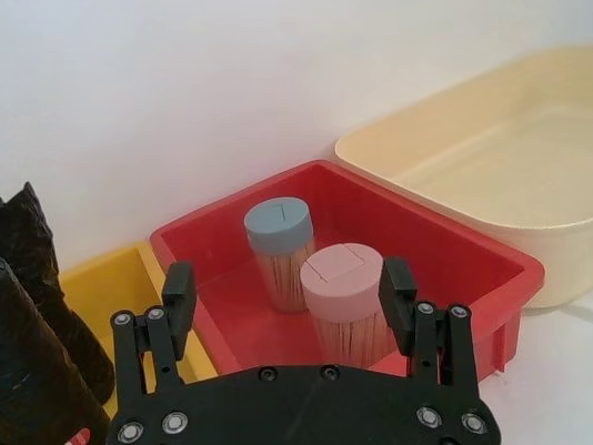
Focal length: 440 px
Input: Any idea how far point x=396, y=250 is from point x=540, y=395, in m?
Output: approx 0.138 meters
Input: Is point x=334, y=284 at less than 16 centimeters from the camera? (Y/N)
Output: N
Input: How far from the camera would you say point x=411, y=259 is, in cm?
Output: It's roughly 33.6 centimeters from the lens.
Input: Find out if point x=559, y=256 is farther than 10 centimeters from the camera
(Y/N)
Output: Y
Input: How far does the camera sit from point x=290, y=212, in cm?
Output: Estimated at 32.6 centimeters.
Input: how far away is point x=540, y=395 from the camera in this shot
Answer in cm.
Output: About 25.5 centimeters from the camera.
